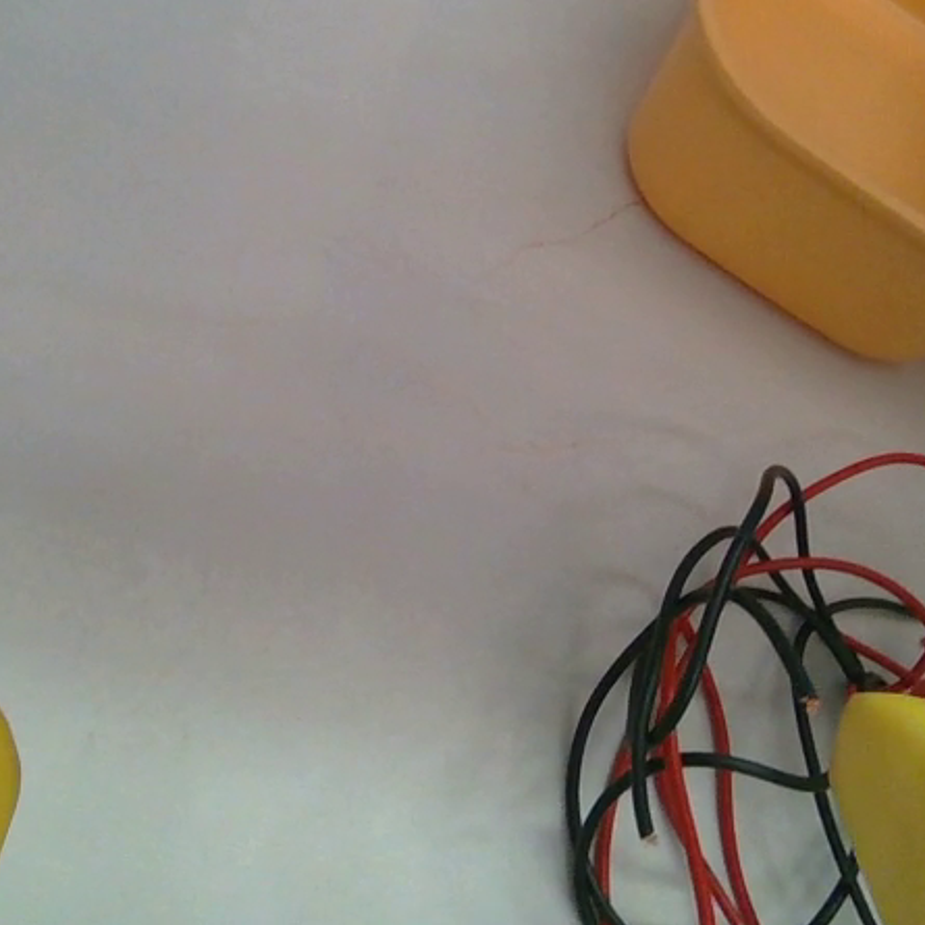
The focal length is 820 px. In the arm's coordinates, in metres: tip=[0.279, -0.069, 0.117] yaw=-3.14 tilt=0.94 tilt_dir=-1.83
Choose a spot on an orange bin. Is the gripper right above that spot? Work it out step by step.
Orange bin: pixel (853, 125)
Where the gripper would land: (267, 784)
Offset right in the picture ≈ 0.232 m
Offset up in the picture ≈ 0.263 m
Picture right, in the arm's axes = (cos(yaw), sin(yaw)) = (cos(-3.14), sin(-3.14)) = (-1.000, -0.002)
Picture up, in the arm's axes = (-sin(yaw), cos(yaw)) = (0.002, -1.000)
Move = offset right × picture right + offset up × picture up = 0.232 × (-1.000, -0.002) + 0.263 × (0.002, -1.000) = (-0.231, -0.263) m
New position = tip + move = (0.279, -0.069) + (-0.231, -0.263) = (0.048, -0.332) m
Distance to move = √((-0.231)² + (-0.263)²) = 0.350 m
Lined up (within 0.02 m)? 0.350 ≥ 0.02, so no
